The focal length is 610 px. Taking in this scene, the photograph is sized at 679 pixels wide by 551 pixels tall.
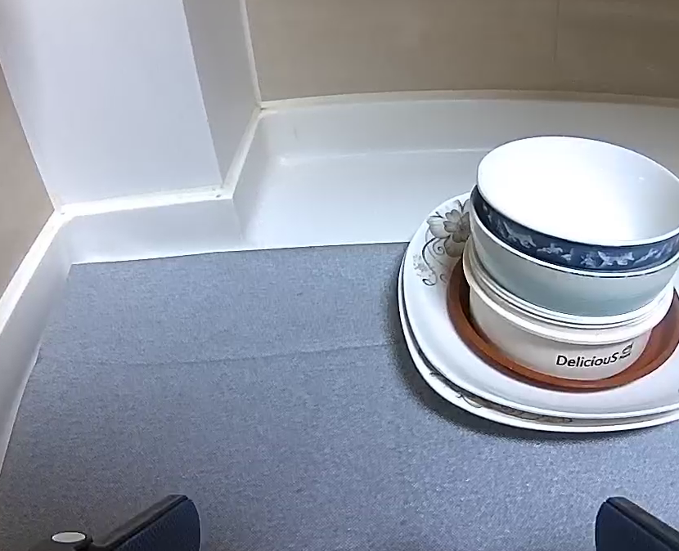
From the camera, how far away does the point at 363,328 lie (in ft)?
1.312

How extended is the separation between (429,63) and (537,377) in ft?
1.120

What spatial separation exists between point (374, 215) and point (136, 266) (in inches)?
7.84

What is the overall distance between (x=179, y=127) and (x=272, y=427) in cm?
23.0

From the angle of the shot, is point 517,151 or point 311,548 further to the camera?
point 517,151

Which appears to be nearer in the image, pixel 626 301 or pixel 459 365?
pixel 626 301

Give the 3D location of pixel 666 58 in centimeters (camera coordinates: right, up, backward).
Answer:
(30.7, 22.2, -50.9)

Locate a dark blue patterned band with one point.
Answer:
(582,253)

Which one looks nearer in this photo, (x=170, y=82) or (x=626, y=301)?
(x=626, y=301)

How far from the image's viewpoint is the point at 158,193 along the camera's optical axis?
47.3 cm

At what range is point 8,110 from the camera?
406 mm

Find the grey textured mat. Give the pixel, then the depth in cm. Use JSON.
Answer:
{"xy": [255, 398], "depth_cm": 36.4}

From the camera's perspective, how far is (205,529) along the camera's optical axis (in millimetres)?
301

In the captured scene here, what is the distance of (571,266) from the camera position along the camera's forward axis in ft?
0.897

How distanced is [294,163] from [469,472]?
0.375m

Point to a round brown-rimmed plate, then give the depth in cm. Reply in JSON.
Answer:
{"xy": [660, 349], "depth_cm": 32.6}

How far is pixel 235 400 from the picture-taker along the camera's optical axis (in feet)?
1.195

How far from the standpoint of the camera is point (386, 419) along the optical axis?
342 mm

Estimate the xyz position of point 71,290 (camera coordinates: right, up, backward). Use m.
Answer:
(-0.210, -0.007, -0.449)

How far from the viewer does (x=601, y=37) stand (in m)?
0.506
